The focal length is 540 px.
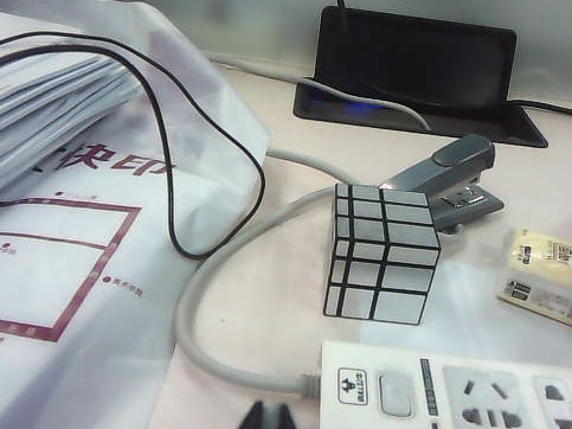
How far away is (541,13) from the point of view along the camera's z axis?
1.962 feet

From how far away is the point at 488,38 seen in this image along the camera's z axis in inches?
23.60

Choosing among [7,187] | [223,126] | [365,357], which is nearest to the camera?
[365,357]

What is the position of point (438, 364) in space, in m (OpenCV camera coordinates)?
(0.070, 0.069, 0.246)

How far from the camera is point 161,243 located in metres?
0.307

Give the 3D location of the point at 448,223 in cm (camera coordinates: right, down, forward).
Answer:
(11.9, 0.7, 38.8)

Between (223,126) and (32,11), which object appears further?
(32,11)

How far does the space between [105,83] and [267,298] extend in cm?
19.7

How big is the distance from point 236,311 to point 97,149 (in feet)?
0.512

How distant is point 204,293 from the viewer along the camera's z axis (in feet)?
1.060

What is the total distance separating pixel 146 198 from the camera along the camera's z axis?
33.1cm

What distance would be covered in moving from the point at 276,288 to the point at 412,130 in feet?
0.908

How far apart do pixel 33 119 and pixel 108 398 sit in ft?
0.600

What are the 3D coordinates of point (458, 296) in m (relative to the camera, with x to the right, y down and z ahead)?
(0.110, 0.052, 0.338)

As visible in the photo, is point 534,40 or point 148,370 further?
point 534,40

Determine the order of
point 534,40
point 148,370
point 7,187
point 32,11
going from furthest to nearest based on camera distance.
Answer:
point 534,40 → point 32,11 → point 7,187 → point 148,370

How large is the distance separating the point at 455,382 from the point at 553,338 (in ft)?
0.373

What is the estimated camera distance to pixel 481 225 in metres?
0.407

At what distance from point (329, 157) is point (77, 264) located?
25.2cm

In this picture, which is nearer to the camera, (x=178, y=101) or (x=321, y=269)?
(x=321, y=269)

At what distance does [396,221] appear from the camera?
0.985 ft

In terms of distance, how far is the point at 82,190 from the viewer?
1.101 feet

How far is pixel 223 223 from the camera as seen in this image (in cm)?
35.0
